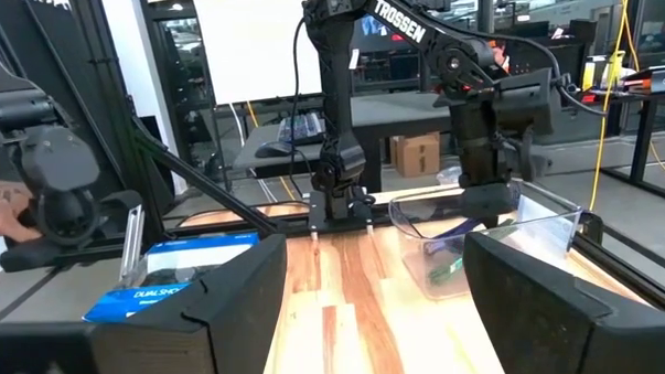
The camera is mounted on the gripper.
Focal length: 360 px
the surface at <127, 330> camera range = 4.1 cm
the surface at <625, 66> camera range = 259.5 cm
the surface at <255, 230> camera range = 71.1 cm
